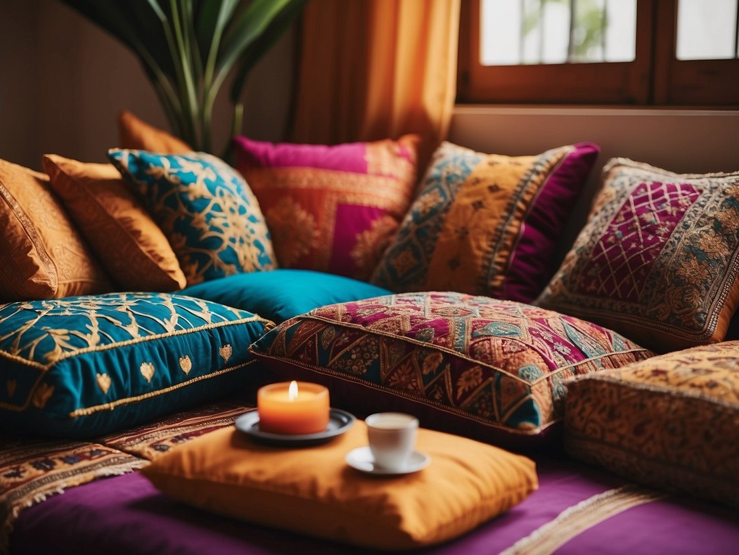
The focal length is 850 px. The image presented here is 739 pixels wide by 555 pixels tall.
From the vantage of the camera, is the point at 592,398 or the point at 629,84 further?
the point at 629,84

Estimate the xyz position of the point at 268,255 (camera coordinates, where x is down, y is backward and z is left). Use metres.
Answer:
(-0.05, -2.02, 0.24)

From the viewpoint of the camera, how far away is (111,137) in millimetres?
3065

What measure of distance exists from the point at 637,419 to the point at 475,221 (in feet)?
2.62

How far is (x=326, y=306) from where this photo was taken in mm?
1511

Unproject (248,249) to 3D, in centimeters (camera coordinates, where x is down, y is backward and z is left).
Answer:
(-6, -196, 28)

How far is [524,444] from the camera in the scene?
1216 mm

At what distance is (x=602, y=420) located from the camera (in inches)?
46.6

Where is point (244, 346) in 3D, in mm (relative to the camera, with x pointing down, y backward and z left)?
(127, -1560, 229)

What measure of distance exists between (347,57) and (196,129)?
0.51 meters

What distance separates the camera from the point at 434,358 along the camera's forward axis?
1.30m

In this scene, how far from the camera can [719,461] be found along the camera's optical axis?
1056 millimetres

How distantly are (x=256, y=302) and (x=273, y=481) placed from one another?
689 mm

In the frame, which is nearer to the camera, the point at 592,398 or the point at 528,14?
the point at 592,398

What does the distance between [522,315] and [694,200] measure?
0.43 meters

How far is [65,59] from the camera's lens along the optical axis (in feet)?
9.97

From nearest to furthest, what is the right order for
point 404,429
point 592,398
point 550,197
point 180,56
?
point 404,429
point 592,398
point 550,197
point 180,56

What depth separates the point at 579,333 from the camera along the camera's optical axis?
4.57 ft

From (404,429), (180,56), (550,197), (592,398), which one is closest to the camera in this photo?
(404,429)

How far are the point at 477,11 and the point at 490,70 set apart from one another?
177 millimetres

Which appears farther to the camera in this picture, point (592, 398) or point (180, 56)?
point (180, 56)

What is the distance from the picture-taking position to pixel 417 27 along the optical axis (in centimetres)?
242

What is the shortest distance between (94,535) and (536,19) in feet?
6.20
